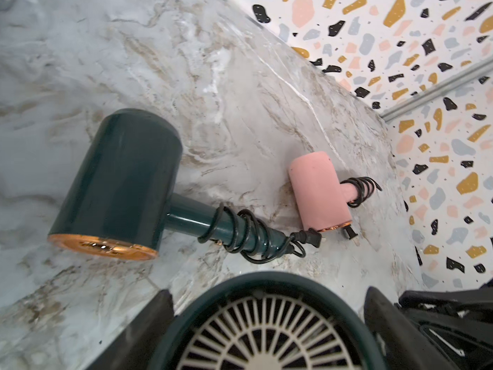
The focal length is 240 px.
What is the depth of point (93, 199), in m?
0.167
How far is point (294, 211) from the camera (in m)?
0.392
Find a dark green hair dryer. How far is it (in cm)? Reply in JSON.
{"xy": [121, 204], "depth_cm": 17.6}
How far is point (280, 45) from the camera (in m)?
0.510
